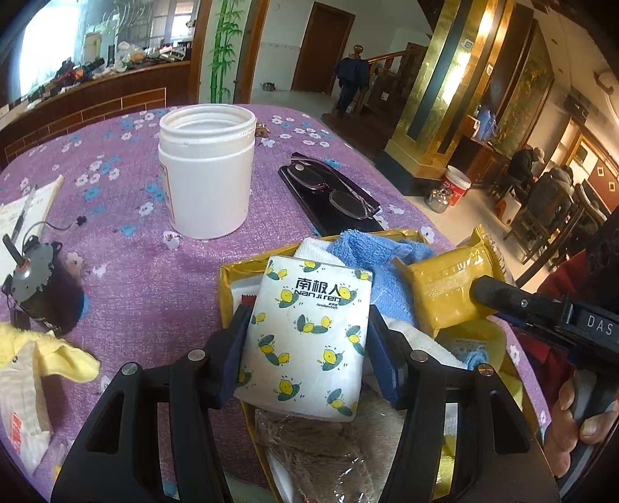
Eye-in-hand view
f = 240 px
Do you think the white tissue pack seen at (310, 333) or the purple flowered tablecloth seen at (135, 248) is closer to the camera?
The white tissue pack
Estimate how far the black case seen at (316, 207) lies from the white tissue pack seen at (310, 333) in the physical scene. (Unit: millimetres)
Around 193 mm
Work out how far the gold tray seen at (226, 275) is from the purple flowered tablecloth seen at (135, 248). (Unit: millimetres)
Around 97 mm
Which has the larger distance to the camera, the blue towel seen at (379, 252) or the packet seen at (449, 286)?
The blue towel
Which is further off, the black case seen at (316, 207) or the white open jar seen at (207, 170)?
The black case
